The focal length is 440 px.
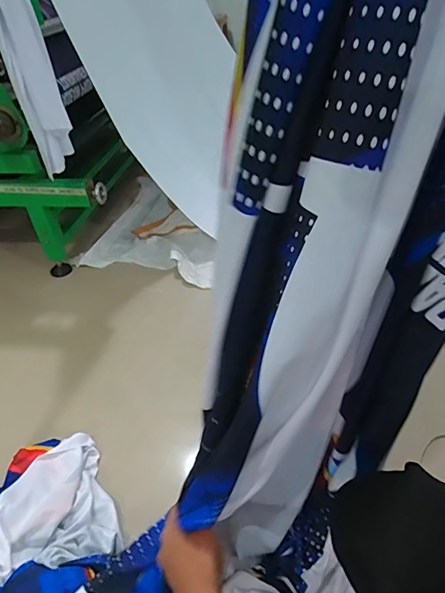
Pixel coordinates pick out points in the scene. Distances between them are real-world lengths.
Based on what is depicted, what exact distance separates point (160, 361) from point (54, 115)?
821 mm

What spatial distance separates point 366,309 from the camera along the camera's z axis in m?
0.384

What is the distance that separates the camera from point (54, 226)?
144.9cm

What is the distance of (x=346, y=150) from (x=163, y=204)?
5.680 ft

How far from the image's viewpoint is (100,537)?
79.8 centimetres

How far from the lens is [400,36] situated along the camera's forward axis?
24.8 centimetres

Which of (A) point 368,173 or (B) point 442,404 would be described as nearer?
(A) point 368,173

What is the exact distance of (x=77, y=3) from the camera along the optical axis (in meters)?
1.074

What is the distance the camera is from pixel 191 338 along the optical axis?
147.4 cm

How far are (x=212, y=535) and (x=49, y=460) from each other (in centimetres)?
53.2

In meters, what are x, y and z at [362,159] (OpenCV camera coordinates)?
(0.090, -0.088, 0.281)

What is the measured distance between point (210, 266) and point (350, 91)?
44.96 inches

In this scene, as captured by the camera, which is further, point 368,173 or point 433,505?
point 433,505

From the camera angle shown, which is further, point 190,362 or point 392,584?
point 190,362

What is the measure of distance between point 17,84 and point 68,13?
221 millimetres

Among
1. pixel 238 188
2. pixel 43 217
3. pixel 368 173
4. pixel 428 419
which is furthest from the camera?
pixel 43 217

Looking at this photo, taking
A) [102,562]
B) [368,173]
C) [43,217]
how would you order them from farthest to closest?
[43,217], [102,562], [368,173]

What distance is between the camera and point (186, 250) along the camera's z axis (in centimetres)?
152.4

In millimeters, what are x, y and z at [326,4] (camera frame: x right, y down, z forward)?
(59, -166, 253)

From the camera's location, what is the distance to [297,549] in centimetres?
70.6

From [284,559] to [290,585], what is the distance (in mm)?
39

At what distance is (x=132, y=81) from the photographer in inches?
47.14

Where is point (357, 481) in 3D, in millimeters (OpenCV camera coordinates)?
(144, 199, 458)
